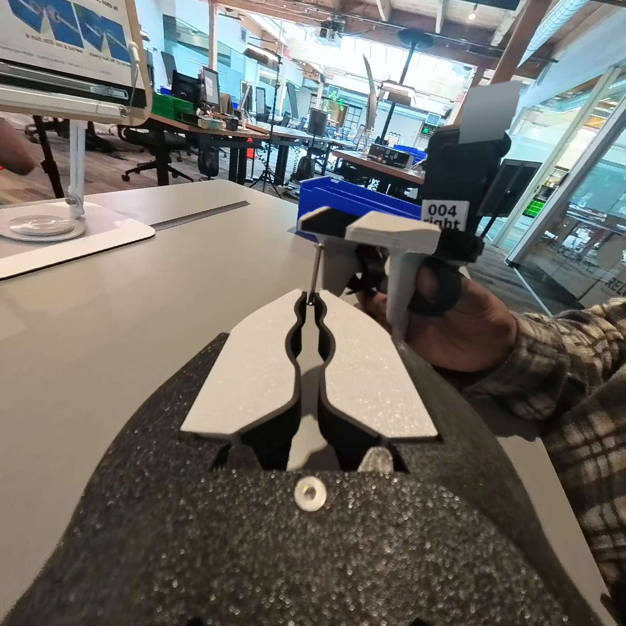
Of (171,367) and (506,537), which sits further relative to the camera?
(171,367)

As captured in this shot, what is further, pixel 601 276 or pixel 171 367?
pixel 601 276

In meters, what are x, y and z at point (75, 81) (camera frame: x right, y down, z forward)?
(-0.267, -0.260, 0.295)

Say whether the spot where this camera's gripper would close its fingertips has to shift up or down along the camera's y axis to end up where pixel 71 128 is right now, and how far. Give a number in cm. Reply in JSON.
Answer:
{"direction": "up", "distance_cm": 23.2}

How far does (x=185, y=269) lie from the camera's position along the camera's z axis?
14.38 inches

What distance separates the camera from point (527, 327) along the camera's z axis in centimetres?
22.6

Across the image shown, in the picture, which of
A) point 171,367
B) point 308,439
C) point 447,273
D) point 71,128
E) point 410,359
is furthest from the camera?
point 71,128

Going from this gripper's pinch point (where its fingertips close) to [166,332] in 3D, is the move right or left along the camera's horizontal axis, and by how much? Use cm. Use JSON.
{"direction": "left", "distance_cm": 14.8}

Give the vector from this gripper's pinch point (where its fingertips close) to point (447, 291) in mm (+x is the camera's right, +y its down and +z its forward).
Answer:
(87, -4, 26)

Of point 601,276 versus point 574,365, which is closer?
point 574,365

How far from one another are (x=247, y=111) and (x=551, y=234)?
406.2cm

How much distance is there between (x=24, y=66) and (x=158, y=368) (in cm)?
32.5

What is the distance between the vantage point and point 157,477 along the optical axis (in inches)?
2.15

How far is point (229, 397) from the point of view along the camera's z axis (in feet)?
0.235

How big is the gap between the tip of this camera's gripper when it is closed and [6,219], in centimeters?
46.6

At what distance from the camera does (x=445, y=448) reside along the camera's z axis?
6.1 centimetres

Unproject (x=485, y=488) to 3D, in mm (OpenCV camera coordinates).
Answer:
(36, 36, 54)

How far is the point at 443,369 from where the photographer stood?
29.8 centimetres

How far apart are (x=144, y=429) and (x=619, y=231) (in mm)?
3733

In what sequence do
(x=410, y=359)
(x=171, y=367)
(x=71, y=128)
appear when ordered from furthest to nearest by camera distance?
(x=71, y=128), (x=171, y=367), (x=410, y=359)

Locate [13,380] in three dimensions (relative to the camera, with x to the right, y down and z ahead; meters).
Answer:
(-0.221, 0.050, 0.194)

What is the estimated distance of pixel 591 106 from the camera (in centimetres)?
341.5

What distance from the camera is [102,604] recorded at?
0.037 m

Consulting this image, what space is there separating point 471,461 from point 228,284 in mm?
348

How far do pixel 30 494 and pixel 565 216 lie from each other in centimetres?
448.9

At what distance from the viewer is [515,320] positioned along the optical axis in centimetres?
21.6

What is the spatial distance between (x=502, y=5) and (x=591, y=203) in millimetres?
2321
